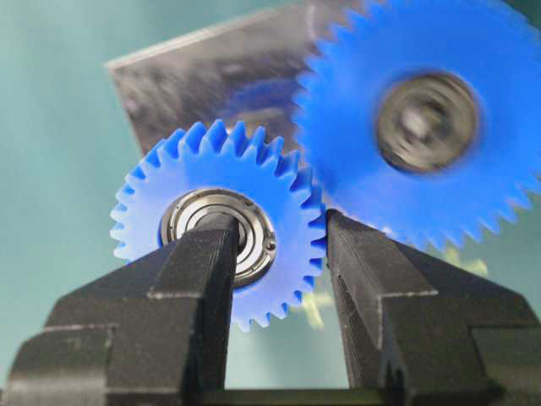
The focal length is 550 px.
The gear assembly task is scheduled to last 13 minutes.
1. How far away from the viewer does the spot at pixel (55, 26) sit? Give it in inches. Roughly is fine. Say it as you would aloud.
nine inches
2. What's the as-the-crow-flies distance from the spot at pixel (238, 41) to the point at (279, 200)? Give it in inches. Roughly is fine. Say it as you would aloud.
three inches
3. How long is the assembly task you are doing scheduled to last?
13 minutes
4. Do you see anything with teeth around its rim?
Yes, there are toothed gears in view.
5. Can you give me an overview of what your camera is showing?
Two blue toothed gears with metal centres are in view, one in front between my dark gripper fingers and the other blurrier at the upper right. A flat silvery metal piece lies behind them, and the background is a pale green-blue surface.
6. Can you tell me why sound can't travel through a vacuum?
Sound needs a material such as air, water or a solid to carry its vibrations.
